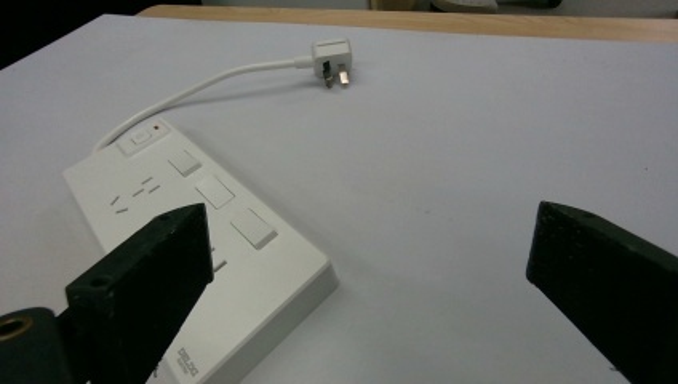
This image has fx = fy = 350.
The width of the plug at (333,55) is 1.3 inches.
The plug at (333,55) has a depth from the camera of 12.0 inches.
